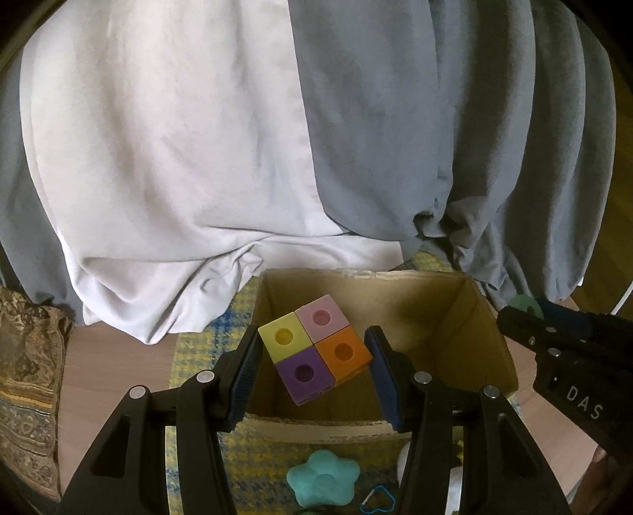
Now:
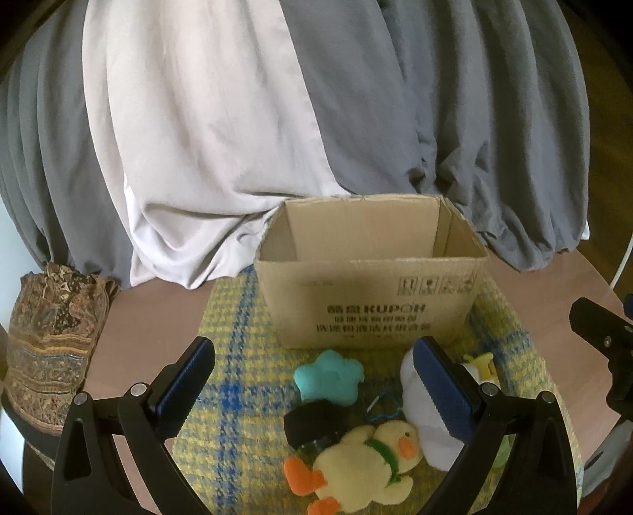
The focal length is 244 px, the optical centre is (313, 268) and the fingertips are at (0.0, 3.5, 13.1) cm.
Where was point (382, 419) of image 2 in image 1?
[378, 513]
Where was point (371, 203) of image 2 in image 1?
[382, 280]
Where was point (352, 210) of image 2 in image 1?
[356, 286]
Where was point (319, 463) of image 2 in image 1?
out of view
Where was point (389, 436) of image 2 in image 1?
out of view
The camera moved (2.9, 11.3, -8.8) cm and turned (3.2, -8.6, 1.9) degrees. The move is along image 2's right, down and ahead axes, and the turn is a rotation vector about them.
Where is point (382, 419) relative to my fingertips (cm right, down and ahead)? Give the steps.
In image 1: (378, 513)
Lens distortion: too large to triangulate
Estimated depth ~ 22.5 cm
Right of the camera ~ 7.7 cm
Down from the camera ~ 16.7 cm
Offset = (right, down, depth) - fingertips = (7.7, 16.7, 22.5) - (0.0, 3.5, 13.1) = (7.7, 13.2, 9.4) cm
Would closing now pinch that exact spot? no
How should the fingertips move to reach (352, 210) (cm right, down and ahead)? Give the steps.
In image 1: (356, 286)
Lens distortion: small
Corrected for the turn = (356, 286) rotated by (-3.2, 8.6, -1.9) degrees = (396, 299)
Disparity in y = 299 - 210 = 89 px
Pixels from centre = 299 - 268 = 31 px
Depth = (focal length * move down - pixels from centre * move ahead) / disparity = (244 * 11.3 - 31 * (-8.8)) / 89 = (2757.2 - (-272.8)) / 89 = 3030 / 89 = 34.0 cm
Right of the camera ~ 5.6 cm
Down from the camera ~ -8.4 cm
Offset = (right, down, depth) - fingertips = (5.6, -8.4, 34.0) - (0.0, 3.5, 13.1) = (5.6, -11.9, 20.9) cm
Would closing now pinch that exact spot? no
